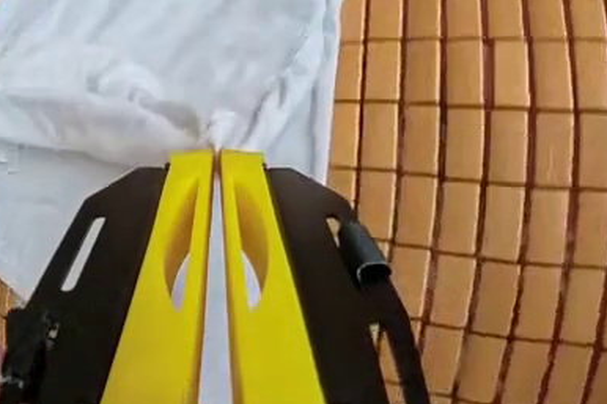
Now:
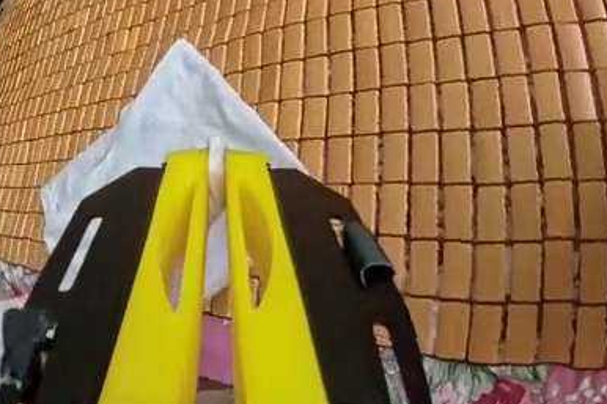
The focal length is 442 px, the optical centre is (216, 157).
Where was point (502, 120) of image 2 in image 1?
[510, 331]
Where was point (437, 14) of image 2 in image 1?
[454, 143]
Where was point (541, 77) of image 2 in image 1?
[580, 283]
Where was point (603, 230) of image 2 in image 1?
out of view
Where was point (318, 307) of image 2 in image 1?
on the gripper
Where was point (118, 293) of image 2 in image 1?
on the gripper
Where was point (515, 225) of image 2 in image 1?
out of view
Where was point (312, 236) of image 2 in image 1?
on the gripper
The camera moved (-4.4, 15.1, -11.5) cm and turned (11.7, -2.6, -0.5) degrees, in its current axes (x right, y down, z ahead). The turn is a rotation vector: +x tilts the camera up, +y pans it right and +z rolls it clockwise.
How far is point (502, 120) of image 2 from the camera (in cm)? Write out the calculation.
Same point in image 1: (510, 331)
Lens distortion: too large to triangulate
Estimated depth ≈ 27.2 cm
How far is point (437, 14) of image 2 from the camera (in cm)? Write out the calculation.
Same point in image 1: (454, 143)
Lens distortion: too large to triangulate
Estimated depth ≈ 31.8 cm
